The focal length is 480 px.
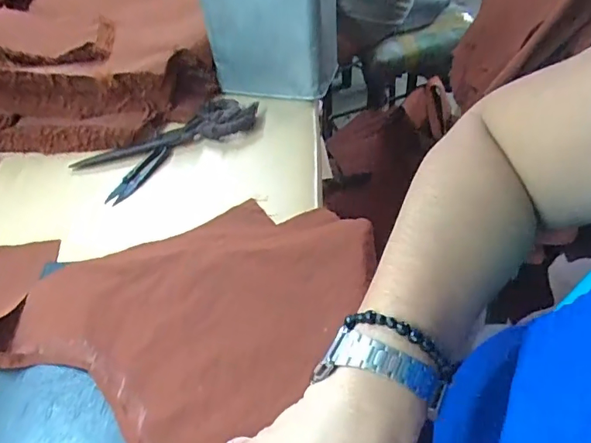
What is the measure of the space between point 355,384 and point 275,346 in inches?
5.29

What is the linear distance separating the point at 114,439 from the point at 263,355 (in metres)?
0.118

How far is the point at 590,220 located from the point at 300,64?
0.411 meters

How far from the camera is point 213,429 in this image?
13.00 inches

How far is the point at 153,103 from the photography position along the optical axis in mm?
615

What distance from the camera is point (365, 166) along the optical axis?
92.5 cm

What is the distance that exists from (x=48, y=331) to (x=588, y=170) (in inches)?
15.66

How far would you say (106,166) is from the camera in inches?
22.68

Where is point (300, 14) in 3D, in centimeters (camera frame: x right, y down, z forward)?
(0.6, -23.8, 55.6)

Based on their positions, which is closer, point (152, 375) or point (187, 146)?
point (152, 375)

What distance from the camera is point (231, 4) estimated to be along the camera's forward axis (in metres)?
0.575

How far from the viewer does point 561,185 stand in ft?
0.922

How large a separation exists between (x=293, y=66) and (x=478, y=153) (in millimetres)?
363

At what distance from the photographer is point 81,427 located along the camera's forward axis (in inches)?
13.60

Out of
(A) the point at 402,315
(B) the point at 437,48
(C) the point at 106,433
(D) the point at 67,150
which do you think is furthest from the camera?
(B) the point at 437,48

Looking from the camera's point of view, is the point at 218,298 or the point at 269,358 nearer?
the point at 269,358

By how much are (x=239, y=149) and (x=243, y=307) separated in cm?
25.6

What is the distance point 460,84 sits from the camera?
0.914 metres

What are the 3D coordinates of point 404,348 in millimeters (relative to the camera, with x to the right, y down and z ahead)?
(56, 65, 248)

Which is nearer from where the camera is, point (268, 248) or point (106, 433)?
point (106, 433)

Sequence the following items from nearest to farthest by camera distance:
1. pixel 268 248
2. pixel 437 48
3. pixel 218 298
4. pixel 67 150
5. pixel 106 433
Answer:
pixel 106 433 → pixel 218 298 → pixel 268 248 → pixel 67 150 → pixel 437 48

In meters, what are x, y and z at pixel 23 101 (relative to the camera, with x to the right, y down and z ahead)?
(-0.337, -0.149, 0.599)

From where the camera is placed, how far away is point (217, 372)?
354mm
